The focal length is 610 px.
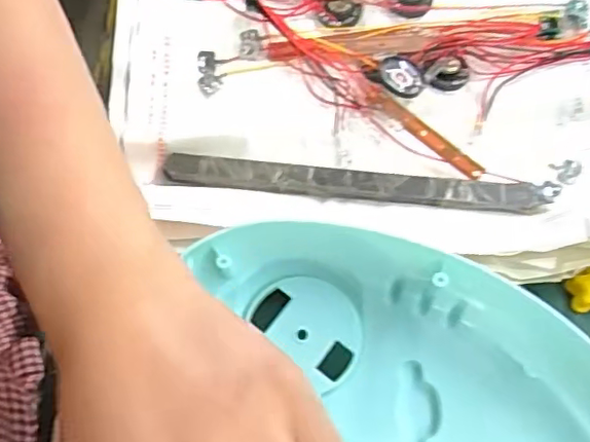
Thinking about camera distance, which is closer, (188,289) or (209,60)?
(188,289)

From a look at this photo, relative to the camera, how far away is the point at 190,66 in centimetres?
36.5

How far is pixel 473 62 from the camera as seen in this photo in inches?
14.25

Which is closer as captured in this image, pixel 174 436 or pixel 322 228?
pixel 174 436

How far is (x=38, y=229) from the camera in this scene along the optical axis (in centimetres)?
20.0

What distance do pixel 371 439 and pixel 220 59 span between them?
231mm

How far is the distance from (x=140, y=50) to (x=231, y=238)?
160 mm

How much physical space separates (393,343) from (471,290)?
0.143 ft

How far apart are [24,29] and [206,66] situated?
0.15 metres

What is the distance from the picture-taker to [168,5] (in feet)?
1.22

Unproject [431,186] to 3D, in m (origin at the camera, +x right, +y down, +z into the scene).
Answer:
(0.073, -0.019, 0.330)

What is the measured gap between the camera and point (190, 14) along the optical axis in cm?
37.3

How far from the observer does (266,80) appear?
366mm

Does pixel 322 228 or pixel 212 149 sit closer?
pixel 322 228

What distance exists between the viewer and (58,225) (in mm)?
201

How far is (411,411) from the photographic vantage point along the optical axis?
0.892 feet

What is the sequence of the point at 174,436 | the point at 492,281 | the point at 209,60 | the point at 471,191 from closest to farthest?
the point at 174,436 < the point at 492,281 < the point at 471,191 < the point at 209,60

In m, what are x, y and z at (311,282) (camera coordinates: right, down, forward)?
(0.008, 0.028, 0.283)

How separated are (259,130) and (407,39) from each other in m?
0.10

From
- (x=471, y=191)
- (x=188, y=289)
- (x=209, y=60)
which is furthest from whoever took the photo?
(x=209, y=60)

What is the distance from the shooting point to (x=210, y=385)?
181mm

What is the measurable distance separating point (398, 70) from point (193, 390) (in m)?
0.23

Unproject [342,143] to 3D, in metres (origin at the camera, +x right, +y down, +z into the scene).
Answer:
(0.027, -0.044, 0.349)
